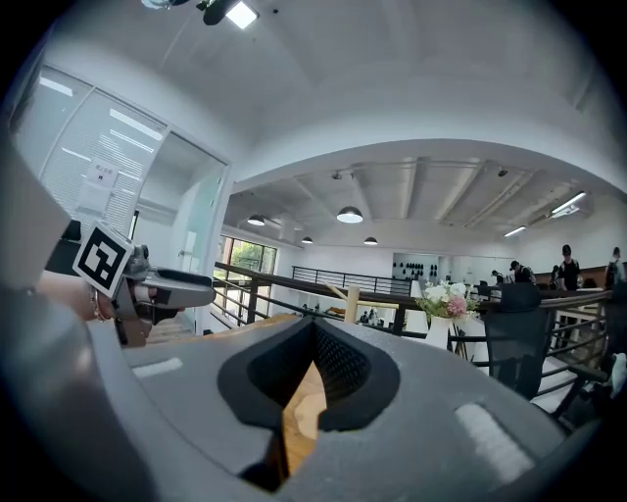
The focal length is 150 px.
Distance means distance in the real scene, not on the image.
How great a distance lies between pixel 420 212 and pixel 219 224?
5847 millimetres

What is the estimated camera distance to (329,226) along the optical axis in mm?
6581

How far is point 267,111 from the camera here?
1.895 m

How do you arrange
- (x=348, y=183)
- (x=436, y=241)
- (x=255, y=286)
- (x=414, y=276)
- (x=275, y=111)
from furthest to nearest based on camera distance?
(x=414, y=276)
(x=436, y=241)
(x=348, y=183)
(x=275, y=111)
(x=255, y=286)

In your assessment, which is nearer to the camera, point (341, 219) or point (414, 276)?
point (341, 219)

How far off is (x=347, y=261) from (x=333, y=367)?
636.7cm

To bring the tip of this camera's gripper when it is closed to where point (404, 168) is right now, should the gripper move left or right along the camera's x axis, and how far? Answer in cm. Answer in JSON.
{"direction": "right", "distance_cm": 205.0}

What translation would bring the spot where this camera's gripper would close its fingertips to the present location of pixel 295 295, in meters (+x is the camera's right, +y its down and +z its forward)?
(-0.911, 2.352, 6.714)

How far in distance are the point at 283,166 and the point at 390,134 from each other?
41.50 inches

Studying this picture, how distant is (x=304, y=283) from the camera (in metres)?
1.144

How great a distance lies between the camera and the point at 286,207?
5.368 metres

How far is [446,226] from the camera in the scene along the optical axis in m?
4.539

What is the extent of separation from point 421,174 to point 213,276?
4.638m

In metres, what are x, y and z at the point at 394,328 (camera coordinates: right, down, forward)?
(0.496, 0.521, 0.784)

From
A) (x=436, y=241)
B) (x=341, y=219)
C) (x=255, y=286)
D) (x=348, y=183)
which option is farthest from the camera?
(x=436, y=241)

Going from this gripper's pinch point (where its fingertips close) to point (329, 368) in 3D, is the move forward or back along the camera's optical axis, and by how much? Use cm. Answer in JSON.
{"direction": "back", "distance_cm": 2.8}

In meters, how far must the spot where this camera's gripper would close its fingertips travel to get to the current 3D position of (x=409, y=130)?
1.445

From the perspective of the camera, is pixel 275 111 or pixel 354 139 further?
pixel 275 111

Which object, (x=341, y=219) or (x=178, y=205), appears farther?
(x=341, y=219)

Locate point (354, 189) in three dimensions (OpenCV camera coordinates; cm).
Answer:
(110.8, -155.9, 392.1)

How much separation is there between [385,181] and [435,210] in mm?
2408

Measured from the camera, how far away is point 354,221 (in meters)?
2.826

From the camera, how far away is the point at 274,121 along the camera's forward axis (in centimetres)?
181.6

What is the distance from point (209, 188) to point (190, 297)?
83.66 inches

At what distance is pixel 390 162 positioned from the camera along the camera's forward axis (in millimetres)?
2789

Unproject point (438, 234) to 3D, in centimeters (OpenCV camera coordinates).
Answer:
(472.5, -40.1, 467.1)

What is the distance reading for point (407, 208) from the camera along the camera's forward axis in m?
4.428
